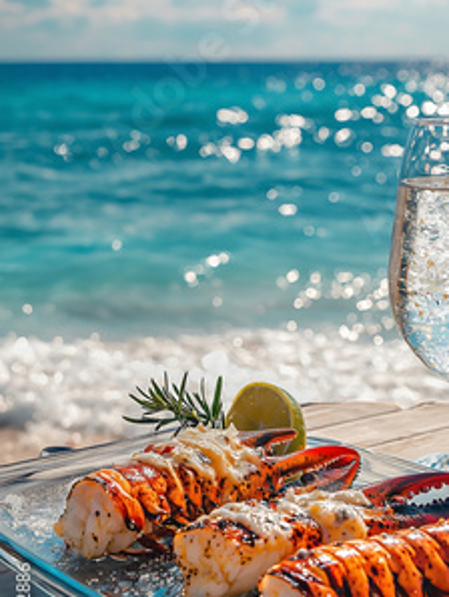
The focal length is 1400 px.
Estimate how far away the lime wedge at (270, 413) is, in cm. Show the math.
Edges: (231, 403), (306, 443)
True span ≈ 5.1 cm
Apparent span = √((306 - 231)² + (443 - 403)²) = 85 px
Depth = focal length · true span / apparent span = 1400 · 5.1 / 85 = 84.0 cm
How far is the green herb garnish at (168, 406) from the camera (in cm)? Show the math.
Edges: (124, 417), (225, 414)
True span ≈ 6.1 cm
Apparent span = √((225 - 124)² + (417 - 414)²) = 101 px
Depth = focal length · true span / apparent span = 1400 · 6.1 / 101 = 84.6 cm
